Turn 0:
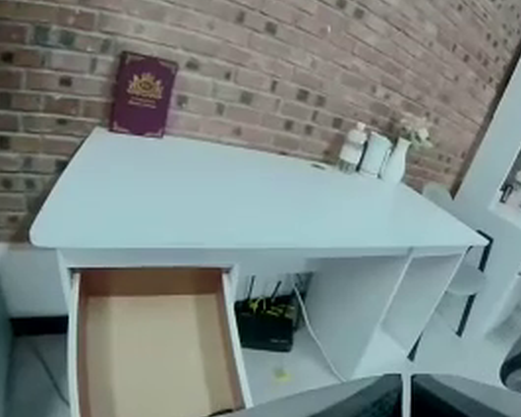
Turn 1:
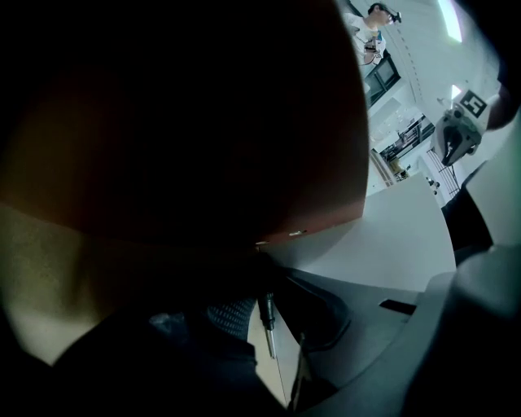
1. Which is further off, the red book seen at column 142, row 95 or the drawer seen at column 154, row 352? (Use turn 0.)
red book
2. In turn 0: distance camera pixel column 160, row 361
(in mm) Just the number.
598
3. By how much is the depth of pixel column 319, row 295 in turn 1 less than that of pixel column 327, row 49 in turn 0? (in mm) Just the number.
955
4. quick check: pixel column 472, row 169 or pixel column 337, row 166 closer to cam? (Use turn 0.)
pixel column 337, row 166
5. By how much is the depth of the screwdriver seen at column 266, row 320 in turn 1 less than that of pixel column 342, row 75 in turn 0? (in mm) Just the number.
970
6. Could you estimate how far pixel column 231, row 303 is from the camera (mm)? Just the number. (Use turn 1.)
67
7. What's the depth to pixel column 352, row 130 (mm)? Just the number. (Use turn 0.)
1100
